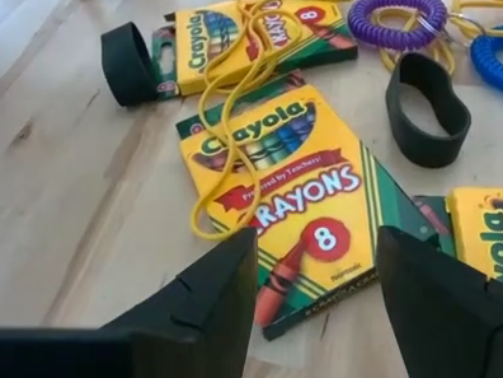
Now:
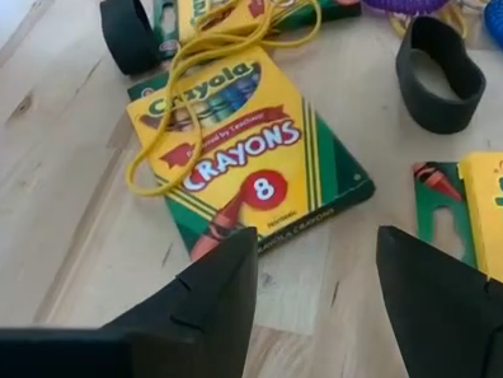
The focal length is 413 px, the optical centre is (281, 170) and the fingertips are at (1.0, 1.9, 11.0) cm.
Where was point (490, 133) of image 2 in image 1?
[477, 168]
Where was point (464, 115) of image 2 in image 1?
[451, 150]
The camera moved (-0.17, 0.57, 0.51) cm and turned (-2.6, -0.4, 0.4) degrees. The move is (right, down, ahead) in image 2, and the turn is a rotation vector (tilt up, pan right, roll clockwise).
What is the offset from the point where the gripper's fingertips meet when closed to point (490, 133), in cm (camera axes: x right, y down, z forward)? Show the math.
Same point in image 1: (477, 168)
Lens distortion: small
With the camera's turn undone = (477, 168) rotated by (2.6, 0.4, -0.4) degrees = (481, 148)
Parallax in y = 148 − 133 = 15 px
Pixels from centre = 148 − 170 = -22 px
Depth = (focal length × move down − pixels from centre × move ahead) / parallax = (413 × 0.57 − (-22) × 0.51) / 15 = (235.41 − (-11.22)) / 15 = 246.63 / 15 = 16.4 cm
Right of the camera = (x − centre x) × depth / focal length = (490 − 281) × 16.4 / 413 = 8.3 cm
Down from the camera = (y − centre y) × depth / focal length = (133 − 170) × 16.4 / 413 = -1.5 cm
From the fingertips = (right, down, depth) − fingertips = (8.3, -1.5, 16.4) − (1.0, 1.9, 11.0) = (7.3, -3.4, 5.4) cm
Would closing now pinch that exact spot? no
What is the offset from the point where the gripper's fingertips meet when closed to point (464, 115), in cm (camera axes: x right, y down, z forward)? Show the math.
Same point in image 1: (451, 150)
Lens distortion: small
With the camera's turn undone = (451, 150) rotated by (2.6, 0.4, -0.4) degrees = (455, 130)
Parallax in y = 130 − 115 = 15 px
Pixels from centre = 130 − 170 = -40 px
Depth = (focal length × move down − pixels from centre × move ahead) / parallax = (413 × 0.57 − (-40) × 0.51) / 15 = (235.41 − (-20.4)) / 15 = 255.81 / 15 = 17.1 cm
Right of the camera = (x − centre x) × depth / focal length = (464 − 281) × 17.1 / 413 = 7.6 cm
Down from the camera = (y − centre y) × depth / focal length = (115 − 170) × 17.1 / 413 = -2.3 cm
From the fingertips = (right, down, depth) − fingertips = (7.6, -2.3, 17.1) − (1.0, 1.9, 11.0) = (6.6, -4.2, 6.1) cm
Would closing now pinch that exact spot? no
